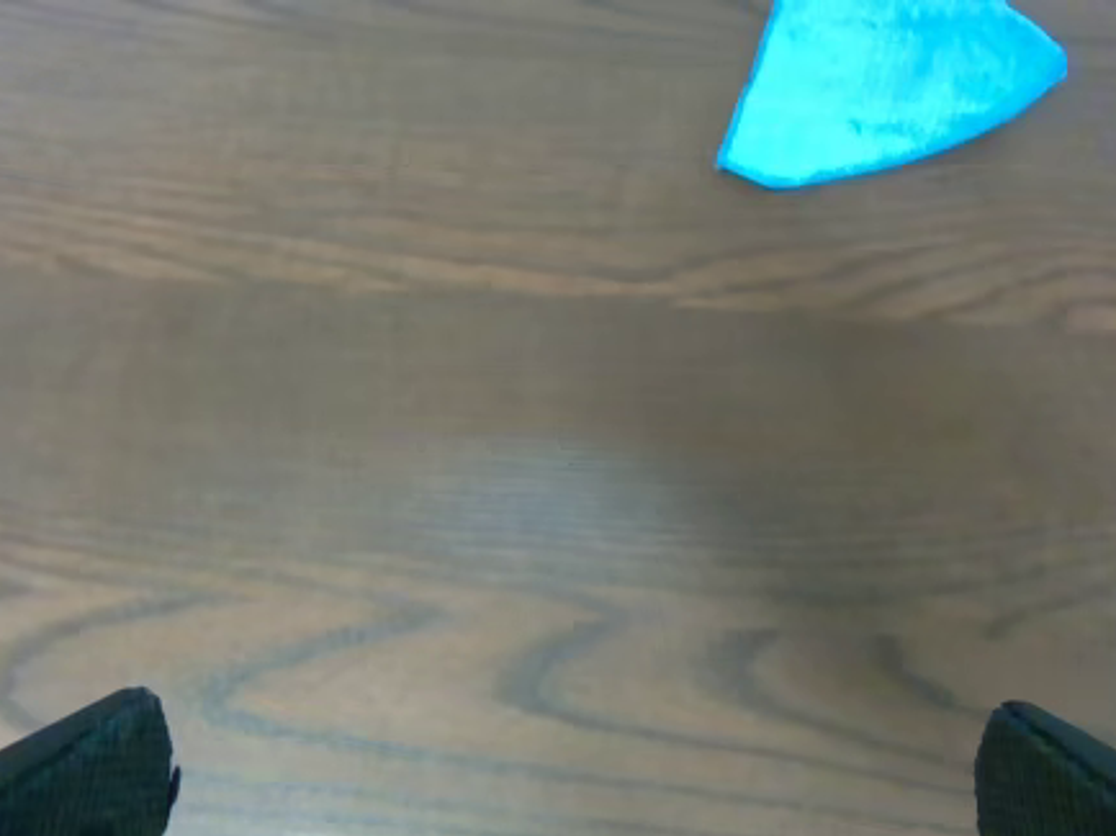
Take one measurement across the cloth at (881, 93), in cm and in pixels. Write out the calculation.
True size: about 18.0 cm
Edges: (744, 93), (1042, 93)
Size in pixels = 1042 - 744 = 298 px
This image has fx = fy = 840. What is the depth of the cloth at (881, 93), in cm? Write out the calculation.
Distance from the camera = focal length * true size / size in pixels = 840 * 18.0 / 298 = 50.7 cm
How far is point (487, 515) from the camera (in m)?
0.41
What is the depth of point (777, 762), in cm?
36.6
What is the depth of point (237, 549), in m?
0.40
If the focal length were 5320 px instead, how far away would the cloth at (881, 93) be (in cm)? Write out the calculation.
Distance from the camera = focal length * true size / size in pixels = 5320 * 18.0 / 298 = 321.3 cm
